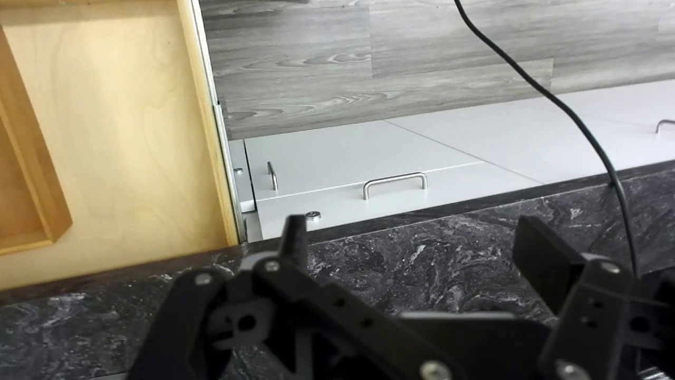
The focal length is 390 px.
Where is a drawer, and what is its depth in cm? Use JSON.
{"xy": [472, 181], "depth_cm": 66.4}
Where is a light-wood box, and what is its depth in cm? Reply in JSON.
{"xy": [108, 59], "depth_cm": 49.0}
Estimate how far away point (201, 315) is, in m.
0.092
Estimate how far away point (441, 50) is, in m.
1.373
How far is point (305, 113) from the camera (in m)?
1.313
